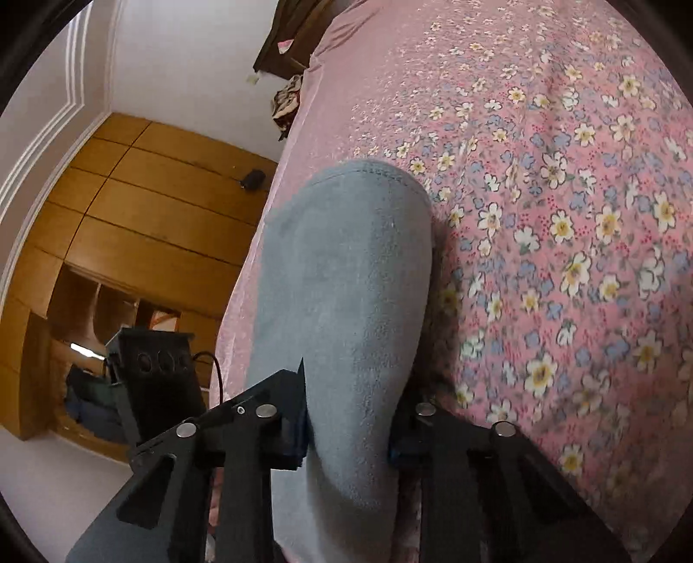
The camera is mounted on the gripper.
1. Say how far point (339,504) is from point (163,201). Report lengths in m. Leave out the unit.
2.70
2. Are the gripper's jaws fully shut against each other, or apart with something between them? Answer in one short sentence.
The jaws are apart, with grey fabric between them.
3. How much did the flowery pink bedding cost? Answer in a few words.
Can't tell from the photo.
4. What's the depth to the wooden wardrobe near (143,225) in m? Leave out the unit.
1.79
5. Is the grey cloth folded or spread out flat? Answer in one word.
Folded
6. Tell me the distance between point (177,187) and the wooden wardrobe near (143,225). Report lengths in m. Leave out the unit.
0.53
